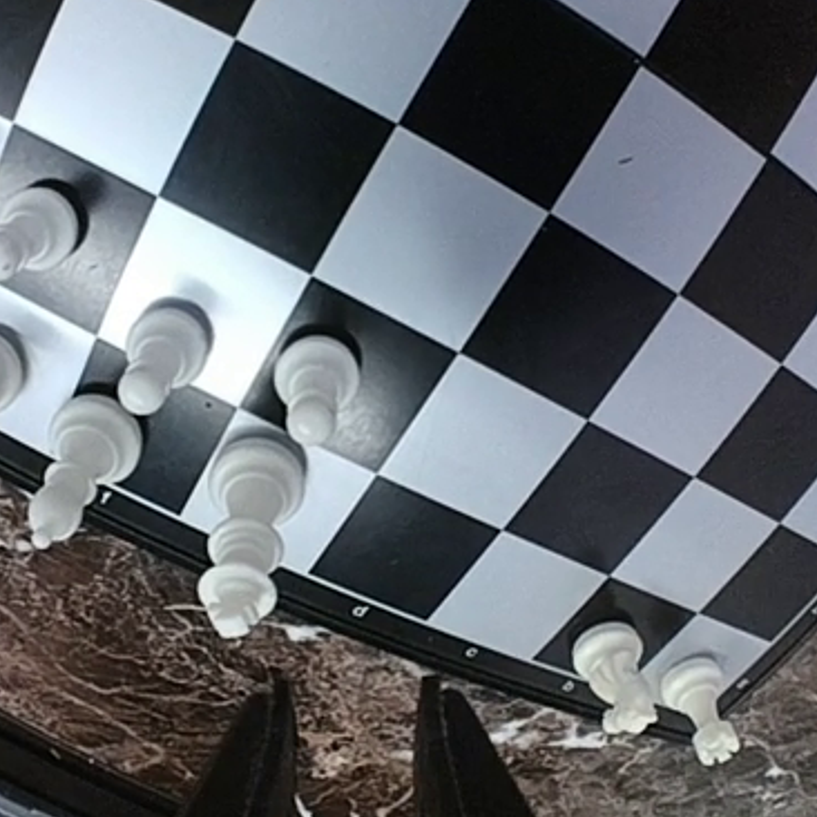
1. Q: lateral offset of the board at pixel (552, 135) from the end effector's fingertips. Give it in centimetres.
3.4 cm right
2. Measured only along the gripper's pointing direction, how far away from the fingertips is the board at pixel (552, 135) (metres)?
0.068 m
